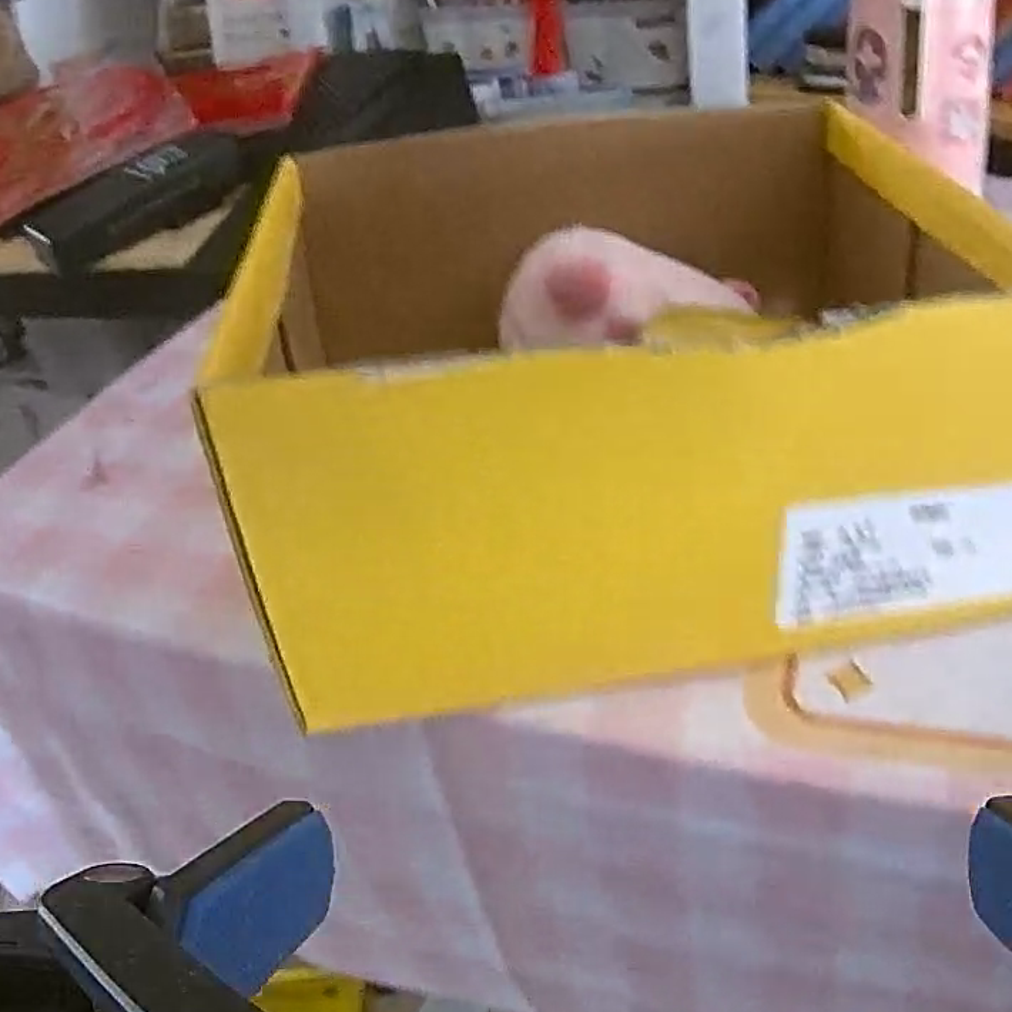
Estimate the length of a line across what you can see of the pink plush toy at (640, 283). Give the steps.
Physical size ≈ 8.2 cm
Edge pixels: (508, 291), (717, 279)
Apparent size = sqrt((717 - 508)^2 + (291 - 279)^2) = 209 px
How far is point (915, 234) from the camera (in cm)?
35.5
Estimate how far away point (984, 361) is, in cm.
26.6
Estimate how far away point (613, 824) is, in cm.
31.1
